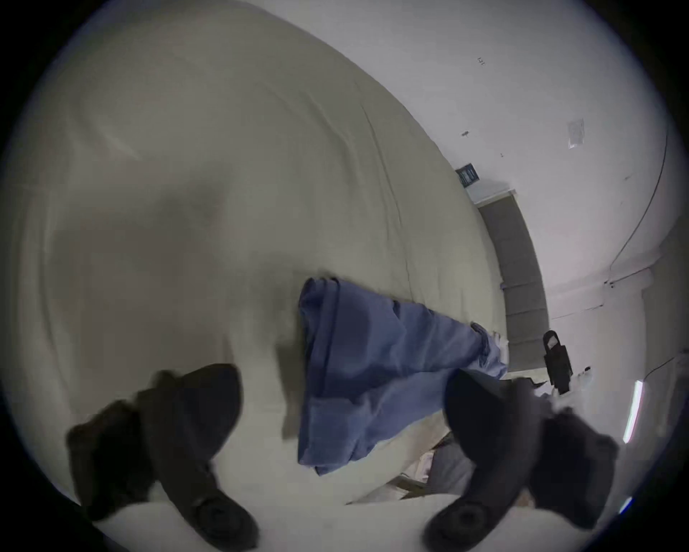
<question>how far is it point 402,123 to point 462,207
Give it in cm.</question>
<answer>43.4 cm</answer>
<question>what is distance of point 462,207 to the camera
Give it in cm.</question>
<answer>73.3 cm</answer>
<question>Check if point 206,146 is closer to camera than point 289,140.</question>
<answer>yep</answer>
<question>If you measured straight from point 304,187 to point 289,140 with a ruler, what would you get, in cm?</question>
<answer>5.8 cm</answer>
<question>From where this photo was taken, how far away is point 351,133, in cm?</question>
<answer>25.1 cm</answer>
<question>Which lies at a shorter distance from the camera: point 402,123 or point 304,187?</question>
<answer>point 304,187</answer>
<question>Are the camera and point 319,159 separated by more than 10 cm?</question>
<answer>yep</answer>
